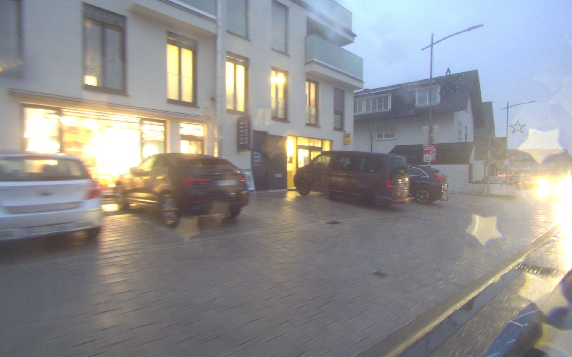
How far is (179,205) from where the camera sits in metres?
6.05

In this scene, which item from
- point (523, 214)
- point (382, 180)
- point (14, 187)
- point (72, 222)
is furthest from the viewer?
point (523, 214)

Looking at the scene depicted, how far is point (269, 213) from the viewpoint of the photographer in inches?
320

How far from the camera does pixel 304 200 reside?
10864mm

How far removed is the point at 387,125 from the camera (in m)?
28.2

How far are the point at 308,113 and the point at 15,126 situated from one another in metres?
12.0

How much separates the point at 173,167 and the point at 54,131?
15.8ft

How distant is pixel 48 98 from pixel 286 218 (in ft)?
23.4

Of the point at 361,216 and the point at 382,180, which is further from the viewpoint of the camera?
the point at 382,180

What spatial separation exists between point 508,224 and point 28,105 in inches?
548

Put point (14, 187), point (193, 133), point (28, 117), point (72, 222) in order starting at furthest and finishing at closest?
1. point (193, 133)
2. point (28, 117)
3. point (72, 222)
4. point (14, 187)

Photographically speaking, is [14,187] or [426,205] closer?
[14,187]

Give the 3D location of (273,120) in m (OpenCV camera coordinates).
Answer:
(-0.41, -2.49, 14.02)

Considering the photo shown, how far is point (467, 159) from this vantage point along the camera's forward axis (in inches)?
834

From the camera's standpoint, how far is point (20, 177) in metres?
4.11

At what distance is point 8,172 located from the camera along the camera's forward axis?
3.96m

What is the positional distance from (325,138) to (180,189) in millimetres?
12347

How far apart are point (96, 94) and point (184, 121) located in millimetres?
2904

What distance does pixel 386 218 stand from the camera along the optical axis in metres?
8.57

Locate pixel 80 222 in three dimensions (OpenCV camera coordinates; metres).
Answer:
(-3.11, 0.70, 4.56)

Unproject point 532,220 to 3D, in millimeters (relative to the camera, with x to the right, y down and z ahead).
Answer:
(8378, 1465, 9897)

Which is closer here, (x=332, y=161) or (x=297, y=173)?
(x=332, y=161)

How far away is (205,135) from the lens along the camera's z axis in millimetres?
11630
